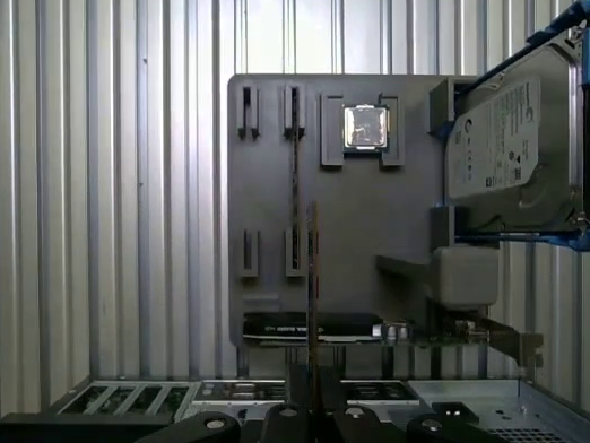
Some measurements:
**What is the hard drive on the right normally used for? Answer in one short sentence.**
It is used to store computer data.

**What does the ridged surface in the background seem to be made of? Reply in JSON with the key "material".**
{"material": "metal"}

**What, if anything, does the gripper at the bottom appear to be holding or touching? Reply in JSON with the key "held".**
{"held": "a thin, upright board seen edge-on"}

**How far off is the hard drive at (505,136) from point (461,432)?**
21.1cm

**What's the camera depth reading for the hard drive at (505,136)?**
27.2cm

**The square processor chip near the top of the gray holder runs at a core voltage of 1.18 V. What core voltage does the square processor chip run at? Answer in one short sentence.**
The processor chip runs at 1.18 V.

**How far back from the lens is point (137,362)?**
34.4cm

